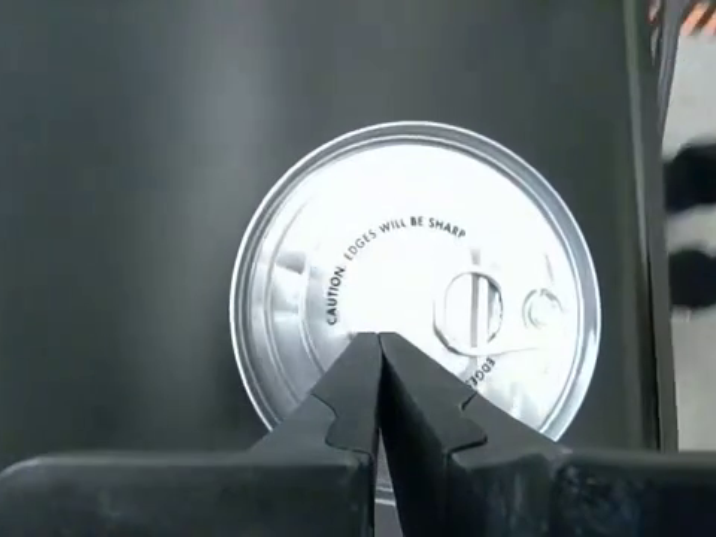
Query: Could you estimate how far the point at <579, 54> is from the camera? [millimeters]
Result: 158mm
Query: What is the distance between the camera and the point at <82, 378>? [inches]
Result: 5.0in
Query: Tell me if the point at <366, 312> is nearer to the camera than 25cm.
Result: yep
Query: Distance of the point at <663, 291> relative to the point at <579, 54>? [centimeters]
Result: 8.0cm
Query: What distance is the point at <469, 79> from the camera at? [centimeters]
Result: 15.1cm
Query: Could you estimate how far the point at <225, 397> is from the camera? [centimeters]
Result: 13.6cm
